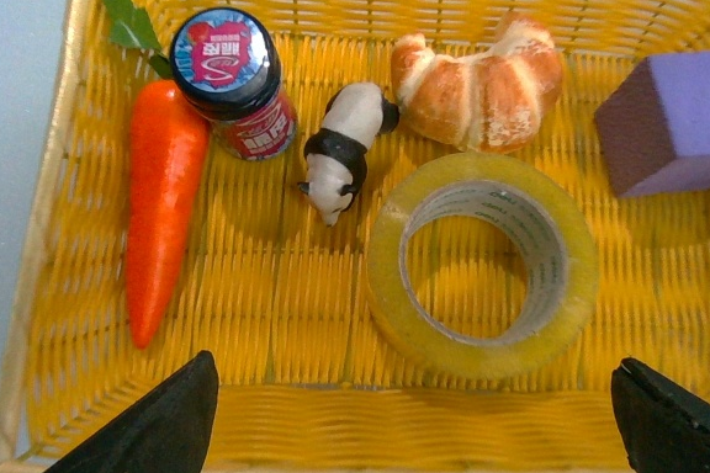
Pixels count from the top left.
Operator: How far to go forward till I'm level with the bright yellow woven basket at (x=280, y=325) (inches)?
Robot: 5.4 inches
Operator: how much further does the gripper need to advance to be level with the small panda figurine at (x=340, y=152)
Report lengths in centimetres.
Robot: 16.0 centimetres
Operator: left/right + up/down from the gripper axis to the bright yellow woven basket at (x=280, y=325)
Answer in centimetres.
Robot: Left: 5.4 centimetres and down: 9.0 centimetres
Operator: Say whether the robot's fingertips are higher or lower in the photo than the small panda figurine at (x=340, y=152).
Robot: Lower
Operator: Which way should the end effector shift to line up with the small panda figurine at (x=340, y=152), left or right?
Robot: Left
